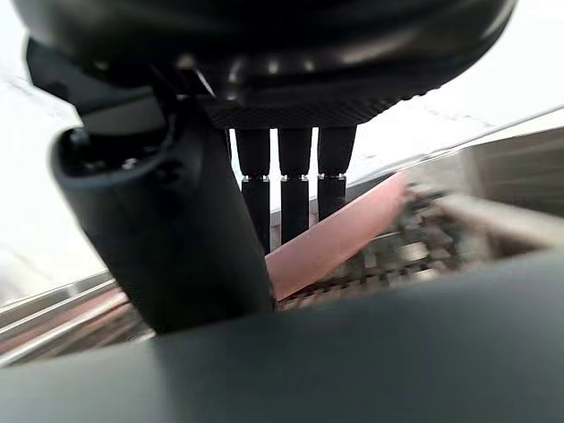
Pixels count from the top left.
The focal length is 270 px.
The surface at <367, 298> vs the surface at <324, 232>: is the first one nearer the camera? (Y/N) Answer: Y
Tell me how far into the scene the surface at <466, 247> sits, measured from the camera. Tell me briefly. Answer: 8.3 cm or so.
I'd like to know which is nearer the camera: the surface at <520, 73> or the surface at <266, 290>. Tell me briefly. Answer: The surface at <266, 290>, I think.
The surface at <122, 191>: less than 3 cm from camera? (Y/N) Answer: N
